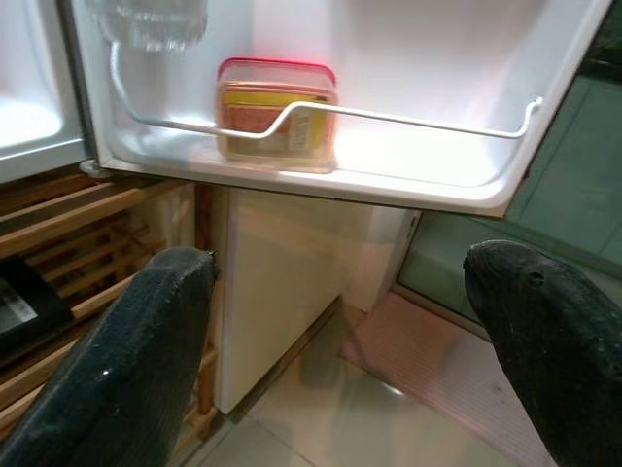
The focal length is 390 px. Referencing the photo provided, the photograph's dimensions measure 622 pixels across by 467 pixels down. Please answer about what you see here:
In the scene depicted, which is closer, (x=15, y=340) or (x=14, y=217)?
(x=14, y=217)

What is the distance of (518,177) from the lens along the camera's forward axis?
0.298 meters

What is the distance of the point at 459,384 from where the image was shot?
1008mm

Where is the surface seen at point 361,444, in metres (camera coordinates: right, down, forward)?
(0.109, 0.473, 0.865)

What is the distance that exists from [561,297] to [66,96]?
42.1cm

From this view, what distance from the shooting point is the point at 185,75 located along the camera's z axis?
32.0 centimetres

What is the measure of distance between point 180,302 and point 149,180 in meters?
0.367

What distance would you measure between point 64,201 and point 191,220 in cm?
20.2

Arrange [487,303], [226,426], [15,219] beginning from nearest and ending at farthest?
[487,303]
[15,219]
[226,426]

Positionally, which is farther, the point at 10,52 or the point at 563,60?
the point at 10,52

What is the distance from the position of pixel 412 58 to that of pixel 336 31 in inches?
2.53

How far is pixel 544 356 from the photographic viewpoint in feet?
0.235

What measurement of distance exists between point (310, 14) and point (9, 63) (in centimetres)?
30.0

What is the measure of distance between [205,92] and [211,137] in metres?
0.042

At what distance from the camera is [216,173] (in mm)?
314

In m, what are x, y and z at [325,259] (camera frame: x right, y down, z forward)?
(0.030, 0.064, 0.878)

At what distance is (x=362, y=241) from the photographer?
1.044 m

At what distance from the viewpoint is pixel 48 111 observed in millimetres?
373

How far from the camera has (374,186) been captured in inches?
12.37

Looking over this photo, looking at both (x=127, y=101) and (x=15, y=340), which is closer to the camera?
(x=127, y=101)

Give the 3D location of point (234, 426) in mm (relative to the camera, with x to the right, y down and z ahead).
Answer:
(-171, 434, 865)

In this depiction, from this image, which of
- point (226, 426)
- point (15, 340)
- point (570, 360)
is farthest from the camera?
point (226, 426)

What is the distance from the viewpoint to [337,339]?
1.066 m
